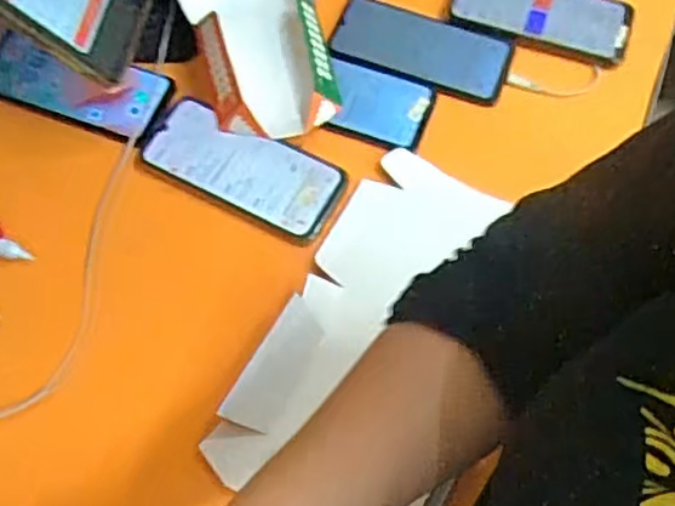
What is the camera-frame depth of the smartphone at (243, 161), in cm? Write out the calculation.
Edge pixels: (155, 127), (330, 213)
Actual size parallel to the image plane ≈ 16.7 cm
Size in the image = sqrt((330 - 155)^2 + (213 - 127)^2) = 195 px
Focal length ≈ 740 px
Depth = focal length * actual size / size in the image = 740 * 16.7 / 195 = 63.4 cm
